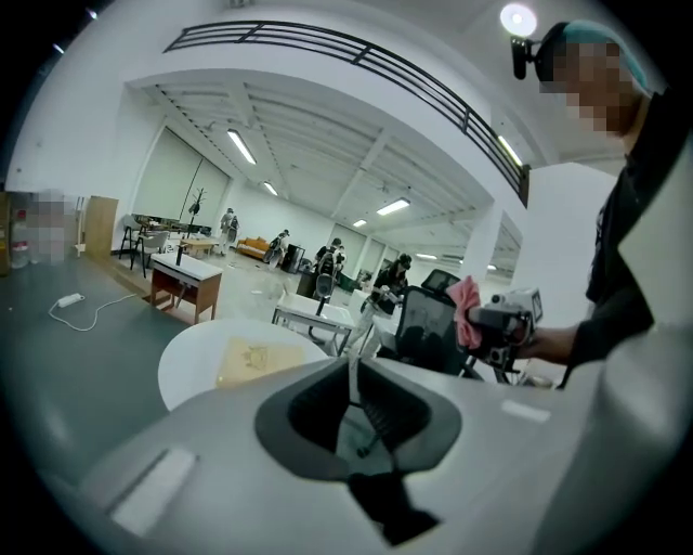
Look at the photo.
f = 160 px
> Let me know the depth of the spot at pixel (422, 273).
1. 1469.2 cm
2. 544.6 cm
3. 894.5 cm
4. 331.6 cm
2.
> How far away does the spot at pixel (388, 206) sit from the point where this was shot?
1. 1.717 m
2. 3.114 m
2.
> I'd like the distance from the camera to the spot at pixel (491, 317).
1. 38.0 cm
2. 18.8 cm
2.
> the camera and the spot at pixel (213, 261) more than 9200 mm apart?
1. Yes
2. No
2.
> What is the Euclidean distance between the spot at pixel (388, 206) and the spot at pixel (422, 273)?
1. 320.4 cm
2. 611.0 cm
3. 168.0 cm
1.
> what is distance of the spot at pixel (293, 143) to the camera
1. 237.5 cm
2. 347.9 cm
1.
